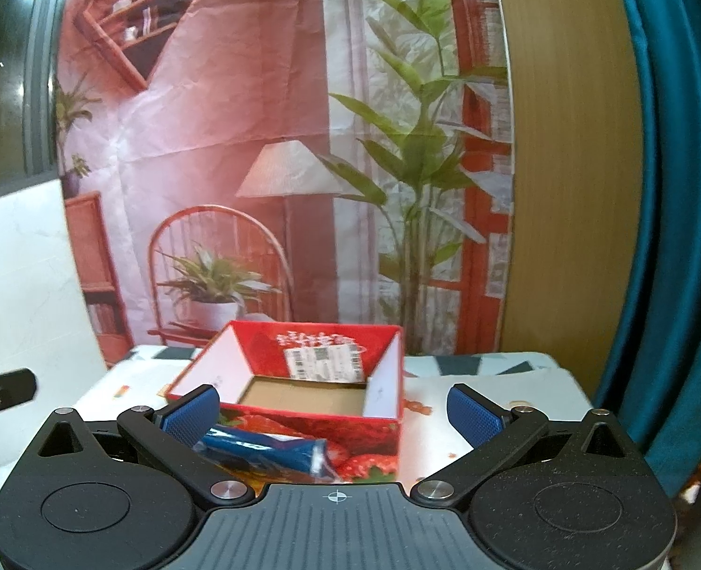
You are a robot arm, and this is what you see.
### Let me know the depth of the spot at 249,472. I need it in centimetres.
I'd estimate 31.6 centimetres.

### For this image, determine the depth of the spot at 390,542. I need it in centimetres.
4.3 centimetres from the camera.

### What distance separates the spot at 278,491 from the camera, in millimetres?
I'd say 55 millimetres.

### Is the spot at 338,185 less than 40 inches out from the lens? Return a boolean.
true

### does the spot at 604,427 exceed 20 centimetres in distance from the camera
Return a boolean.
false

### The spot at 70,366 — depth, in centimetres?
101.1 centimetres or so.

